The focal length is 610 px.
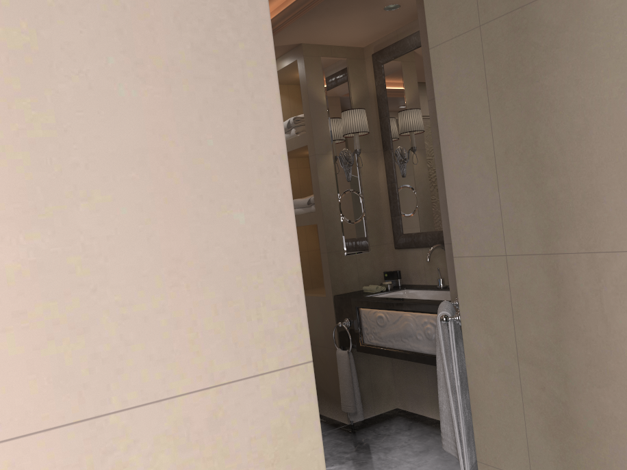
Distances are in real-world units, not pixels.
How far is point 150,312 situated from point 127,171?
13 centimetres

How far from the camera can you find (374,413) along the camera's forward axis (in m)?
4.07

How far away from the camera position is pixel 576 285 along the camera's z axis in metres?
1.50

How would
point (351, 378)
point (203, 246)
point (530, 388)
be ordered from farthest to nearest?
point (351, 378)
point (530, 388)
point (203, 246)

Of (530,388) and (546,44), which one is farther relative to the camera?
(530,388)

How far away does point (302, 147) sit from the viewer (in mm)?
4090

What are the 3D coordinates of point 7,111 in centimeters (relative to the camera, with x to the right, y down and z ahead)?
(-25, -10, 50)

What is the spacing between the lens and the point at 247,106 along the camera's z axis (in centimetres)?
61

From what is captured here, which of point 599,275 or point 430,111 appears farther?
point 430,111

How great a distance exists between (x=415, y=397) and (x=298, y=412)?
3.56 m

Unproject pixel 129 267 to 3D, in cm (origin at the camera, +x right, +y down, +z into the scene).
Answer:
(-16, 3, 54)

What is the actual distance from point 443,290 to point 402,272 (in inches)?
21.4

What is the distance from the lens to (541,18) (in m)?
1.50

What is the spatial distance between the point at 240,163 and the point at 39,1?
0.73 feet

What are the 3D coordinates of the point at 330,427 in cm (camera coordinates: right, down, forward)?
(11, 126, 393)

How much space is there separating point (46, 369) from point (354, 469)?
2.97 meters

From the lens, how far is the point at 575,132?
57.4 inches

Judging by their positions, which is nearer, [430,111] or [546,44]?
[546,44]

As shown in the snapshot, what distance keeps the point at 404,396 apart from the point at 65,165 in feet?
12.6

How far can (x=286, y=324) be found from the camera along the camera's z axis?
0.62 m

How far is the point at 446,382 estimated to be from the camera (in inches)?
84.8

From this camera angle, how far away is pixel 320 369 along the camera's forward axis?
13.7 ft

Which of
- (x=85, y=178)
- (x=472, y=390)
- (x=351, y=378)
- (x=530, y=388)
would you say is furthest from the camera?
(x=351, y=378)
